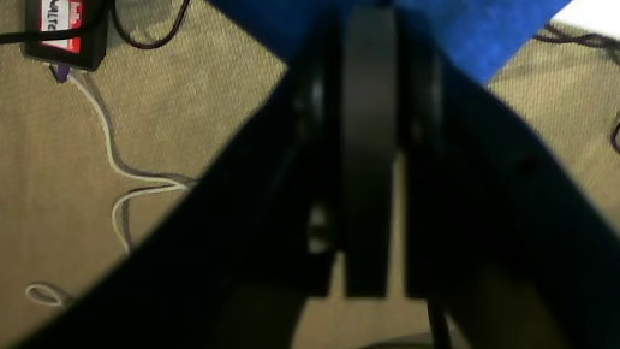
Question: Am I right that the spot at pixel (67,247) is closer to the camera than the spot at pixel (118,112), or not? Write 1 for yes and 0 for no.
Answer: 0

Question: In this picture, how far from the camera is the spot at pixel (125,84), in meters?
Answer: 0.984 metres

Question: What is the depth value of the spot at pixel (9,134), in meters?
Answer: 1.034 metres

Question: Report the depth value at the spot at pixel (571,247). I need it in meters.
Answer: 0.065 metres

